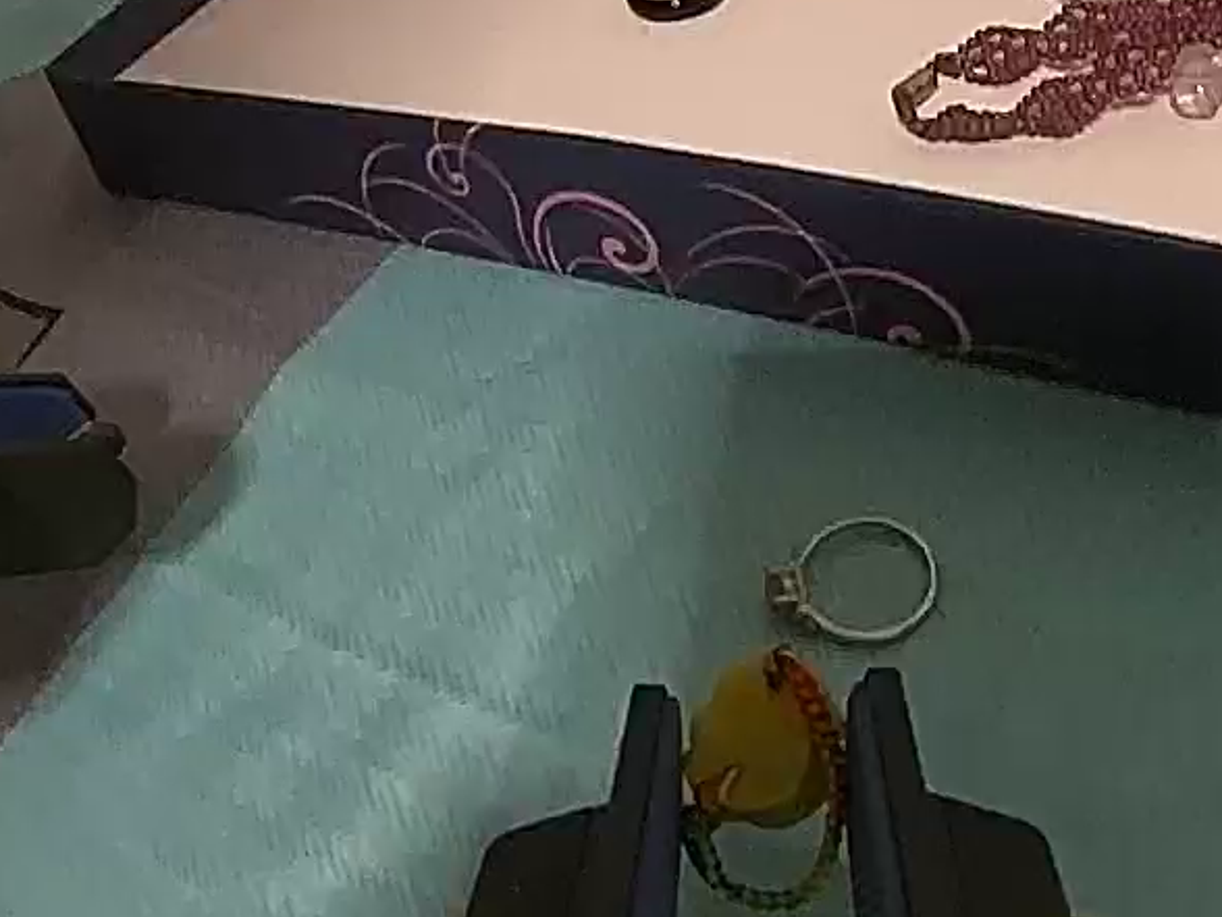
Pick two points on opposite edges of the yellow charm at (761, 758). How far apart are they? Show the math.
True span: about 1.7 cm
Edges: (755, 824), (771, 650)
Apparent span = sqrt((771 - 755)^2 + (824 - 650)^2) = 175 px
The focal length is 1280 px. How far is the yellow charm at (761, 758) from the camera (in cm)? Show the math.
Depth = focal length * true span / apparent span = 1280 * 1.7 / 175 = 12.4 cm
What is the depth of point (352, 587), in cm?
17.3
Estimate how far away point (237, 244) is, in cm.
23.5
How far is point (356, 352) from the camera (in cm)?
20.8
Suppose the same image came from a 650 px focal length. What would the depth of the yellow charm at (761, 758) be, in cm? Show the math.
Depth = focal length * true span / apparent span = 650 * 1.7 / 175 = 6.3 cm
